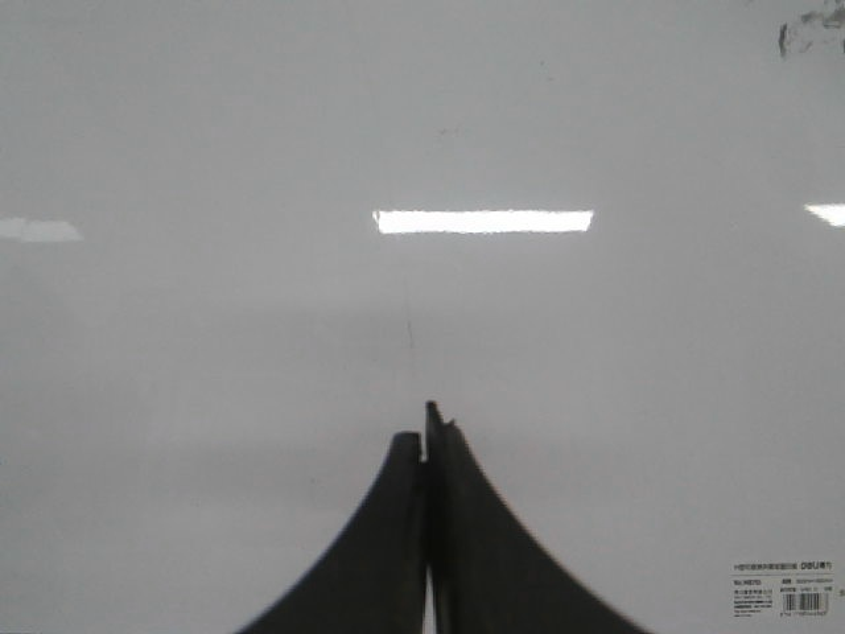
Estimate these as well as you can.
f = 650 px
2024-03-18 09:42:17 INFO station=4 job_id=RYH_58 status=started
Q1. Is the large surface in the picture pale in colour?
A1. Yes, the large surface is a pale grey or white.

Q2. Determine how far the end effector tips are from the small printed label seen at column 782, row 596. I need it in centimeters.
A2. About 27.8 cm.

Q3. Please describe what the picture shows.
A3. The picture shows a pale, glossy surface with bright light reflections and a few faint marks, a dark pointed gripper at the bottom centre, and a printed label with a barcode in the lower right corner.

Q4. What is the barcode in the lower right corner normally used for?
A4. Identifying a product by scanning

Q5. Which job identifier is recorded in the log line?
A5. RYH_58

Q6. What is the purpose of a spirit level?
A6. A spirit level is used to check whether a surface is perfectly horizontal or vertical.

